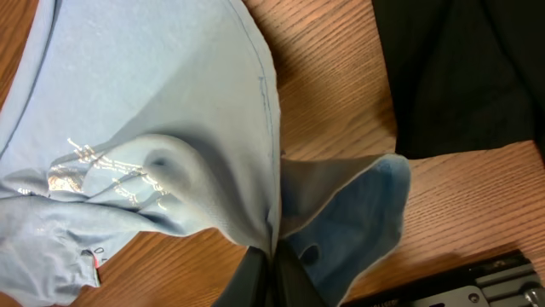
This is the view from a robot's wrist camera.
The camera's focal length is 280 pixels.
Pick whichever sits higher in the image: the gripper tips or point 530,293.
the gripper tips
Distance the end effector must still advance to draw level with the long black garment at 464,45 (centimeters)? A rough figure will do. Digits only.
16
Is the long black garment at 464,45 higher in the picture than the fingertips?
yes
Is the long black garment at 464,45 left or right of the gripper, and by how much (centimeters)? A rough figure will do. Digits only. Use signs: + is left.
-15
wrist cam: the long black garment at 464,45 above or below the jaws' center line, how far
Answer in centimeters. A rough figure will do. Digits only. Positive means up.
6
